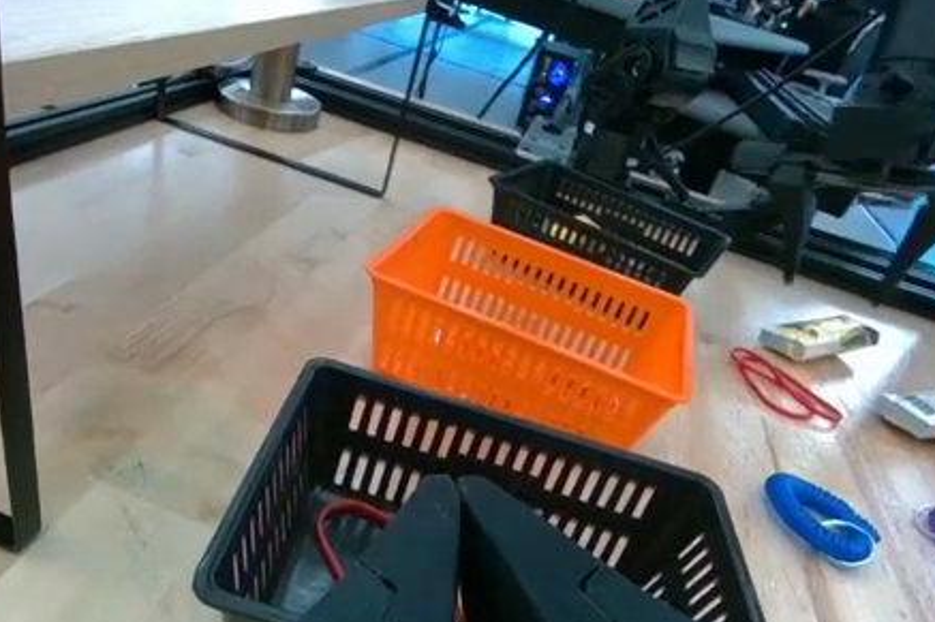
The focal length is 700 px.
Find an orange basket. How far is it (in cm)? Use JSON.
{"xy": [503, 332], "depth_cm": 30.2}
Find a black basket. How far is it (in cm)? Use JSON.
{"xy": [533, 204], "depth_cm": 46.7}
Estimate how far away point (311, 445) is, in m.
0.26
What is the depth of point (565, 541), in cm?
8.0
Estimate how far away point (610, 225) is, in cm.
54.5
